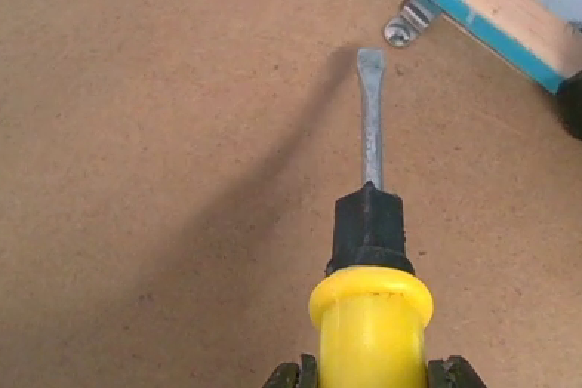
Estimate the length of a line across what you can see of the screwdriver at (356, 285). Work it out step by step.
Actual size: about 1.6 cm
Edge pixels: (317, 286), (423, 284)
Size in the image = sqrt((423 - 317)^2 + (286 - 284)^2) = 106 px
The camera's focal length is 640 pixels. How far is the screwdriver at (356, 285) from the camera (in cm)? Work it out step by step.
Distance from the camera = focal length * actual size / size in the image = 640 * 1.6 / 106 = 9.7 cm
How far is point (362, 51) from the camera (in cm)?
15.3
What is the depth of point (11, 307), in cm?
12.8
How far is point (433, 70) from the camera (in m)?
0.163
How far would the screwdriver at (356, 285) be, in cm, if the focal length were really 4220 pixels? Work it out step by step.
Distance from the camera = focal length * actual size / size in the image = 4220 * 1.6 / 106 = 63.7 cm
